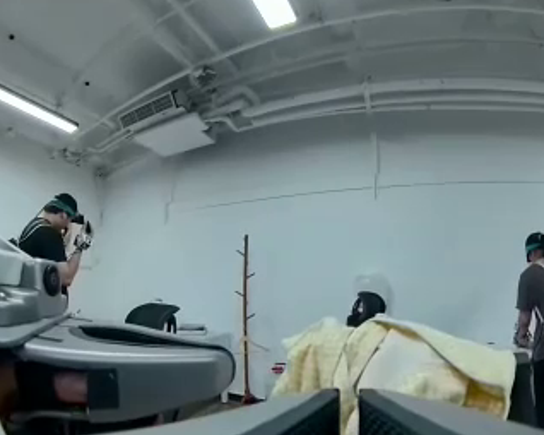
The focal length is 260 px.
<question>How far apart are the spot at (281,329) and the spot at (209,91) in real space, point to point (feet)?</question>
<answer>8.0 ft</answer>
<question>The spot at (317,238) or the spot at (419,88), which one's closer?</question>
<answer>the spot at (419,88)</answer>
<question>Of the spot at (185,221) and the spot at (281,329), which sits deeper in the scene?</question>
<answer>the spot at (185,221)</answer>
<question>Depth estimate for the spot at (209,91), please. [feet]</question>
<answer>8.7 ft</answer>
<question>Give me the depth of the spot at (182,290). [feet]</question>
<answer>9.5 ft</answer>
